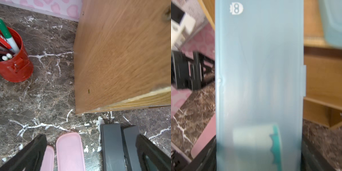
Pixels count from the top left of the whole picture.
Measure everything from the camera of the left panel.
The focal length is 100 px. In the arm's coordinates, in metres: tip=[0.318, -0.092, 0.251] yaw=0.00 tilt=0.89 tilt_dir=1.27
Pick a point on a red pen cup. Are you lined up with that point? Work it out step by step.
Red pen cup: pixel (12, 64)
Spot straight below the gripper: (64, 129)
Gap right in the image ≈ -0.143 m
Gap up in the image ≈ 0.134 m
Image right, in the arm's axes = (cos(yaw), sin(yaw)) = (cos(0.00), sin(0.00)) = (1.000, 0.000)
Image up, in the arm's axes = (-sin(yaw), cos(yaw)) = (0.000, 1.000)
Move = gap right × image right + gap up × image up = -0.143 × (1.000, 0.000) + 0.134 × (0.000, 1.000) = (-0.143, 0.134) m
New position = tip + move = (0.318, -0.092) + (-0.143, 0.134) = (0.175, 0.042) m
Length of the move = √((-0.143)² + 0.134²) = 0.196 m
Lined up (within 0.02 m)? 0.196 ≥ 0.02, so no
